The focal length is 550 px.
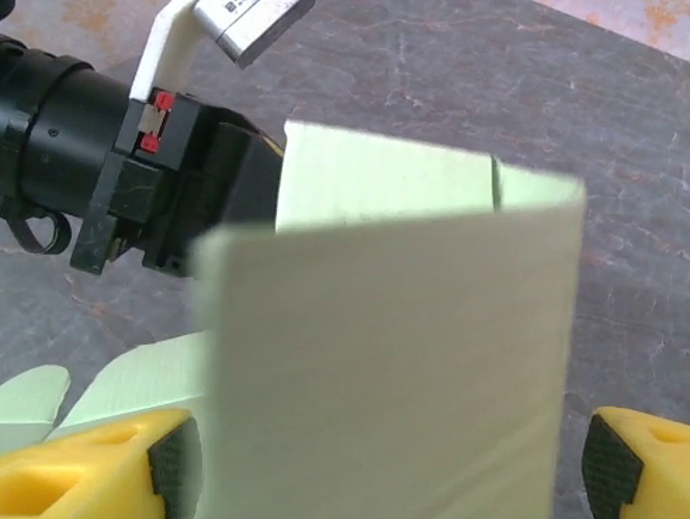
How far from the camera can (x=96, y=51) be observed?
664mm

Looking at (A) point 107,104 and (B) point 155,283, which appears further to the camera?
(B) point 155,283

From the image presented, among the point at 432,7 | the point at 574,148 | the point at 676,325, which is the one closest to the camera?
the point at 676,325

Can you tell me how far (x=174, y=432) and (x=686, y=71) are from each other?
1.716ft

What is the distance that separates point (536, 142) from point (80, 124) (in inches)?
12.96

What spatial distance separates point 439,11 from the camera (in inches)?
22.99

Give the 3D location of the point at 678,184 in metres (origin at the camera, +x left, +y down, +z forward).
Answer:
(-0.234, -0.052, 0.364)

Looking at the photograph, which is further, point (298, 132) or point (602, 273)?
point (602, 273)

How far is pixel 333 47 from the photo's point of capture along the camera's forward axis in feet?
1.854

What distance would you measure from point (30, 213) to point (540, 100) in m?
0.387

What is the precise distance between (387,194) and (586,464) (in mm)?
58

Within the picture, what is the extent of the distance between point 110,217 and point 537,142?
0.333 meters

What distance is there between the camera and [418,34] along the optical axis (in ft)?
1.826

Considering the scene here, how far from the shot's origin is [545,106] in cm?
44.5

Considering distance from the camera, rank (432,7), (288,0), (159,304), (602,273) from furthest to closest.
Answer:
(432,7), (159,304), (602,273), (288,0)

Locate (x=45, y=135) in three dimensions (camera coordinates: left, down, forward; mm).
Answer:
(103, -43, 196)

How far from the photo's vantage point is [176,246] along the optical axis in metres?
0.216

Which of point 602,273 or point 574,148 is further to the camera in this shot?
point 574,148

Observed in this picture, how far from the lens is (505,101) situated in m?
0.457

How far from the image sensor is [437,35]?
54.8cm

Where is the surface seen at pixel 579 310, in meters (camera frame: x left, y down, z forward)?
(-0.138, 0.030, 0.313)

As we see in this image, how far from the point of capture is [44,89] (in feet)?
0.643

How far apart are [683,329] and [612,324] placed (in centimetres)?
3.8
